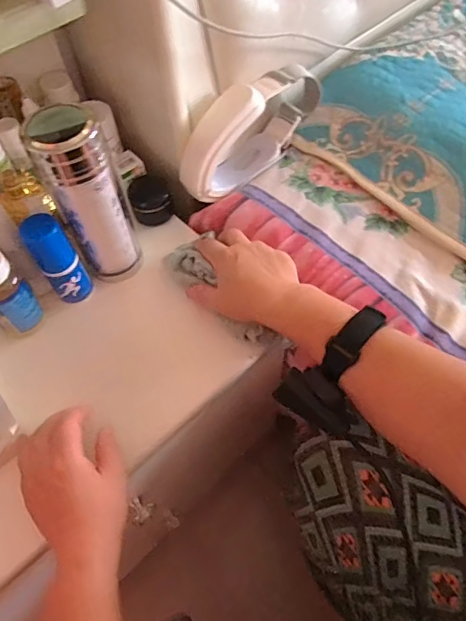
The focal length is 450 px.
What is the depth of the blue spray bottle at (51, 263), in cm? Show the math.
Edges: (31, 215), (82, 301)
Real span ≈ 9.9 cm
Span in the image = sqrt((82 - 31)^2 + (301 - 215)^2) = 100 px
Distance from the camera = focal length * real span / span in the image = 450 * 9.9 / 100 = 44.5 cm
